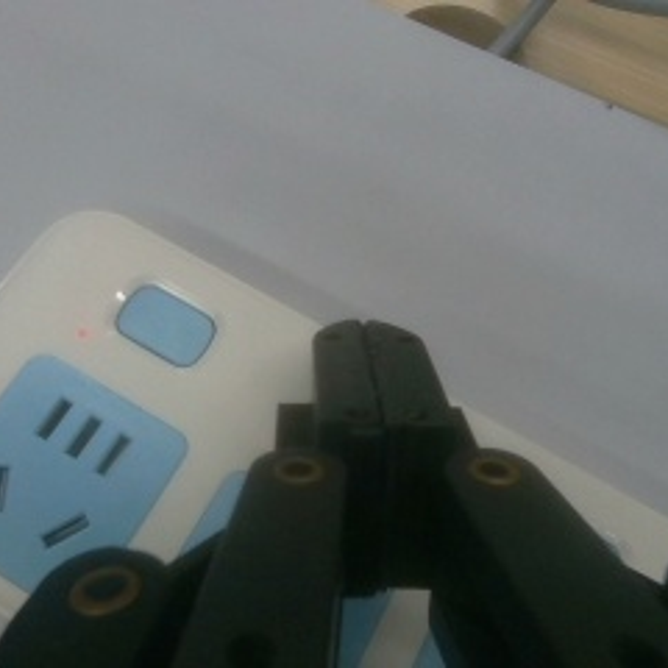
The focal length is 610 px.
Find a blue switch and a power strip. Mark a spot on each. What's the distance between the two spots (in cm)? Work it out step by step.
Blue switch: at (162, 324), depth ≈ 11.5 cm
Power strip: at (73, 435), depth ≈ 10.6 cm
Offset in the image plane ≈ 2.4 cm
Depth offset = 11.5 − 10.6 = 0.9 cm
Total distance = √(offset in the image plane² + depth offset²) = √(2.4² + 0.9²) = 2.6 cm
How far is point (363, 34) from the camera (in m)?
0.18
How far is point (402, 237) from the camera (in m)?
0.16
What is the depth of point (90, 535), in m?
0.10
